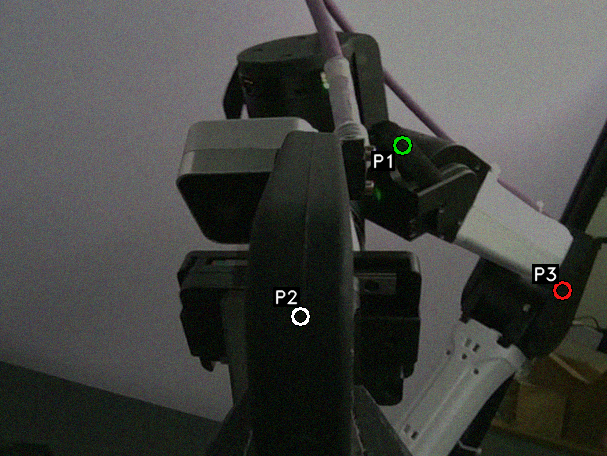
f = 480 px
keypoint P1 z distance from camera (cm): 28.6
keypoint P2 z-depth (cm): 6.4
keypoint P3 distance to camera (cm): 43.9
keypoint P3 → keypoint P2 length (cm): 44.7
